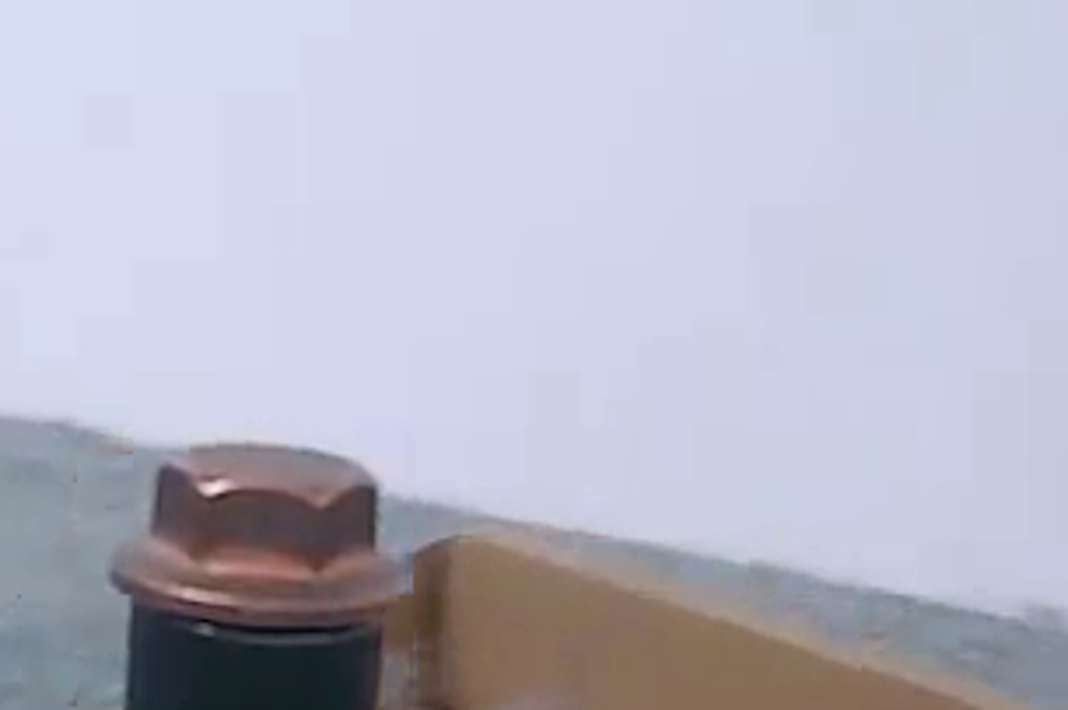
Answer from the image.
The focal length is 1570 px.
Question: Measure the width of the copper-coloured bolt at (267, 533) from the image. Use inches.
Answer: 0.7 in

